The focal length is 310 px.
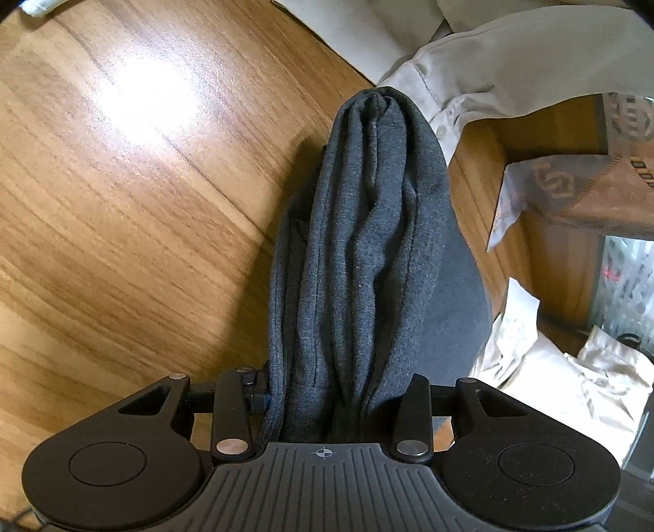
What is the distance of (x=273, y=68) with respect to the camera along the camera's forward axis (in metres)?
0.132

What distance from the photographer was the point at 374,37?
5.96 inches

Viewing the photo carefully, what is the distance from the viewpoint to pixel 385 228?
0.326 ft

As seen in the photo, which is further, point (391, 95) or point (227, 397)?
point (391, 95)

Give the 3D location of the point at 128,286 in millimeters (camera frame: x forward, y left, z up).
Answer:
(125, 95, -2)

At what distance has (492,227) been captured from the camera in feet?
1.036

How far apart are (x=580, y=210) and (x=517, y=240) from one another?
0.364 ft

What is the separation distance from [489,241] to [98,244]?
357mm

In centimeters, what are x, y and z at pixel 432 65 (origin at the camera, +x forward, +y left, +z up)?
(15.9, -7.0, 14.4)

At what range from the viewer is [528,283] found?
0.470 m

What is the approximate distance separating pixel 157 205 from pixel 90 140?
47 millimetres

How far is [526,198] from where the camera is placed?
337mm

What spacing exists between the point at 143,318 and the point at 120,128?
3.64 inches

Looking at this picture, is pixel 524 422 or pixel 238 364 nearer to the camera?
pixel 524 422

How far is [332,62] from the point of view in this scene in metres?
0.150

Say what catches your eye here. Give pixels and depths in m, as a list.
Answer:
- dark cloth (368, 246): 0.098 m
- counter (123, 205): 0.113 m

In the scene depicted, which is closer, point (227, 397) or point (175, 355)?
point (227, 397)

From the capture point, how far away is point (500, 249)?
1.137 feet
